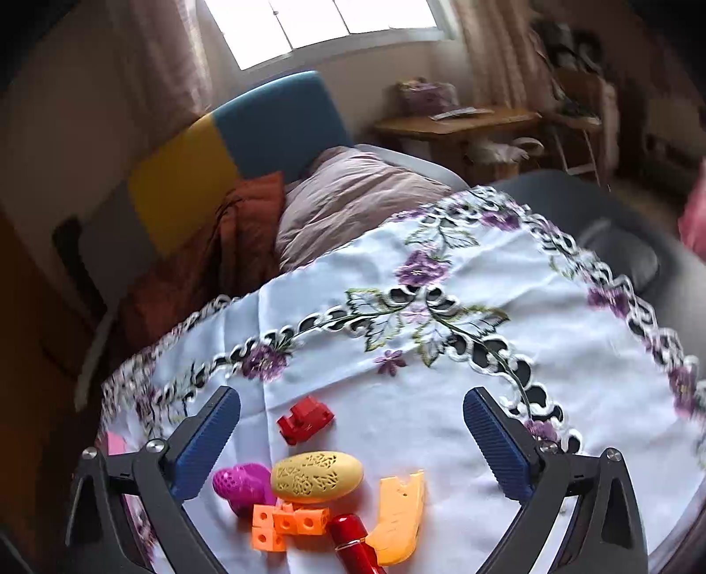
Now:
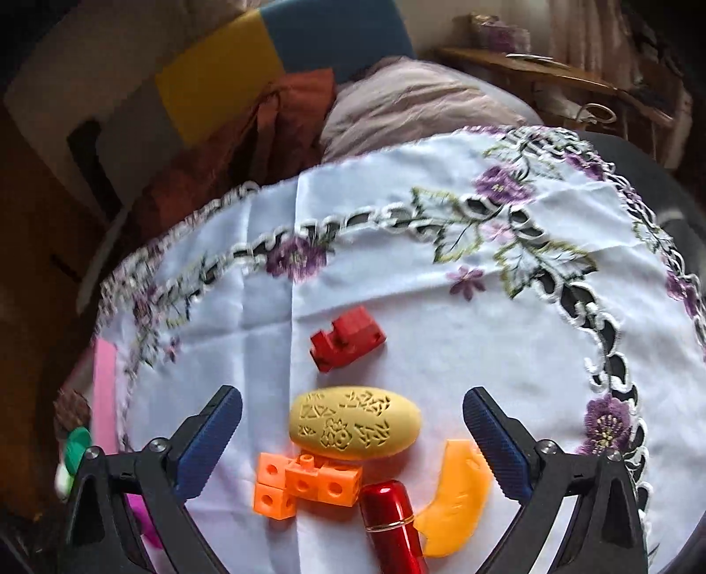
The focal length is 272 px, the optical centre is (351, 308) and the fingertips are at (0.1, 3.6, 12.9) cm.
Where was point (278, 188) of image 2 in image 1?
[244, 301]
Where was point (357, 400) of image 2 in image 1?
[314, 460]
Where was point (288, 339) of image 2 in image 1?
[265, 426]
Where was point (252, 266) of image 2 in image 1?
[231, 370]
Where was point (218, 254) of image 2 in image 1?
[203, 363]
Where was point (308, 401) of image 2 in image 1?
[281, 465]
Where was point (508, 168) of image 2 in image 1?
[428, 249]
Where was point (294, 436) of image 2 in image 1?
[275, 491]
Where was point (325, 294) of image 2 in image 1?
[287, 389]
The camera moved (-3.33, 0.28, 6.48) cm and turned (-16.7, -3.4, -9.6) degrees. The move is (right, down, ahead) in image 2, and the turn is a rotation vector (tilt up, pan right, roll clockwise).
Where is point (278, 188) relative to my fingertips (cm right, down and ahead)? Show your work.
Same point in image 1: (244, 301)
Lens distortion: too large to triangulate
Depth by eye ≈ 29.8 cm
Right of the camera ≈ -8.8 cm
Down from the camera ≈ -14.5 cm
From the fingertips = (right, down, depth) - fingertips = (-8.8, -14.5, 29.8) - (0.1, 3.6, 12.9) = (-8.9, -18.1, 16.9) cm
Would the fingertips close on that exact spot? no
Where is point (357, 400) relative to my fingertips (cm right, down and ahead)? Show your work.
Same point in image 1: (314, 460)
Lens distortion: too large to triangulate
Depth by eye ≈ 13.7 cm
Right of the camera ≈ 0.3 cm
Down from the camera ≈ 4.8 cm
From the fingertips = (right, down, depth) - fingertips = (0.3, 4.8, 13.7) - (0.1, 3.6, 12.9) = (0.2, 1.2, 0.8) cm
Would the fingertips close on that exact spot? maybe
